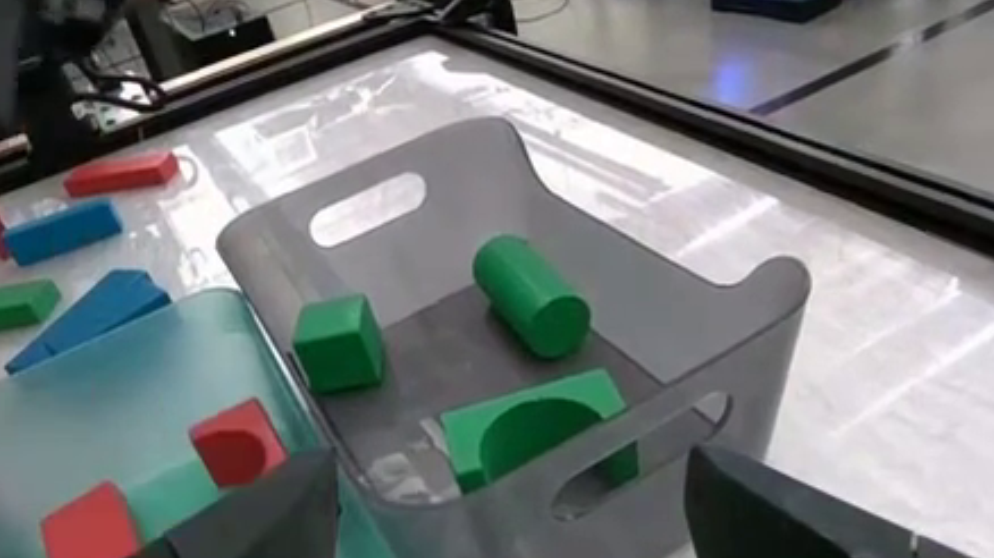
1. Depth reading at the grey handled tray located at (x=523, y=550)?
19.1 cm, roughly.
2. How far away along the pointing direction is the translucent teal tray located at (x=78, y=425) from the gripper fingertips?
About 16.4 cm along the axis.
3. left/right distance from the fingertips to the translucent teal tray located at (x=78, y=425)
15.8 cm to the left, approximately.
